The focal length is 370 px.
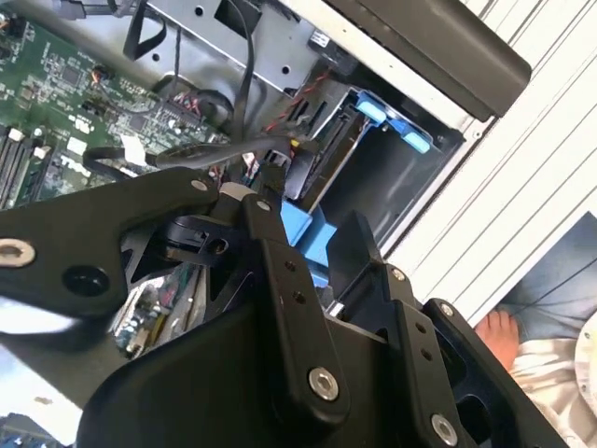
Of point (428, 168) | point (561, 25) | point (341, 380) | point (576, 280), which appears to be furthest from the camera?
point (576, 280)

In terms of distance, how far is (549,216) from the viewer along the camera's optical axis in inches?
16.90

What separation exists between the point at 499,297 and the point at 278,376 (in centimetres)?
49.5

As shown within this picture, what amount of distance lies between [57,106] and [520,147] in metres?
0.443

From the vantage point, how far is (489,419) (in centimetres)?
8.9

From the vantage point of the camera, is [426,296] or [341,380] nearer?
[341,380]

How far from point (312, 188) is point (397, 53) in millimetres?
85

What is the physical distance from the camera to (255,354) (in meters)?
0.072

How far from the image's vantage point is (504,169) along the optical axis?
0.395 m

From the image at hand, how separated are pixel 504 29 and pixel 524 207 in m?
0.194

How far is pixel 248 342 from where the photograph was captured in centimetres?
7.4

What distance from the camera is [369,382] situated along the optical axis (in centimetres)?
7.9

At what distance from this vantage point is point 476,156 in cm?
38.6

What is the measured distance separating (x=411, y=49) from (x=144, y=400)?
0.589 feet

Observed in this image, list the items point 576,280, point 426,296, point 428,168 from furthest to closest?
1. point 576,280
2. point 426,296
3. point 428,168

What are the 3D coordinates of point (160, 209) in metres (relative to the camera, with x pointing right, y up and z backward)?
(-0.034, 0.003, -0.092)

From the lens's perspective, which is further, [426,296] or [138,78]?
[426,296]

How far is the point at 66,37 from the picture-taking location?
11.35 inches

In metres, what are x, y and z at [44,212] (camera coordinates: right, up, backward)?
(-0.049, 0.002, -0.071)

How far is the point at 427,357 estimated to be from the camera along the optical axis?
86mm

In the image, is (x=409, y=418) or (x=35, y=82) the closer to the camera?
(x=409, y=418)

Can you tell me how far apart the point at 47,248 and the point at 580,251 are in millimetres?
789

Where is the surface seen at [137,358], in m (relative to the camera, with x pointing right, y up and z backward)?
(-0.027, -0.023, -0.062)
